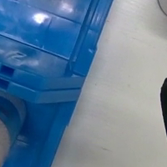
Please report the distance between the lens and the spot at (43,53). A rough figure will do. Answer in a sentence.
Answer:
From the lens, the spot at (43,53) is about 36 centimeters away.
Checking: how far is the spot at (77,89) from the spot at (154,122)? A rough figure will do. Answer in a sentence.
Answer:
Measured in 3D, the distance from the spot at (77,89) to the spot at (154,122) is 12 centimeters.
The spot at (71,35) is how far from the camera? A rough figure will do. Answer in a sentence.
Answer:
The spot at (71,35) lies at roughly 36 centimeters from the camera.
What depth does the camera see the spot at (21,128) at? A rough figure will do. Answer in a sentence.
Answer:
From the viewpoint of this photo, the spot at (21,128) is 38 centimeters away.
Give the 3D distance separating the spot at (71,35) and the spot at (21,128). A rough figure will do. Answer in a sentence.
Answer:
The segment joining the spot at (71,35) and the spot at (21,128) has a length of 12 centimeters.
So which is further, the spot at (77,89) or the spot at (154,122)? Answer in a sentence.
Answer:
Of the two, the spot at (77,89) and the spot at (154,122), the farther is the spot at (154,122).
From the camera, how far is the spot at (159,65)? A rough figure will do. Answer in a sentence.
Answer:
The camera's distance to the spot at (159,65) comes out to 37 centimeters.
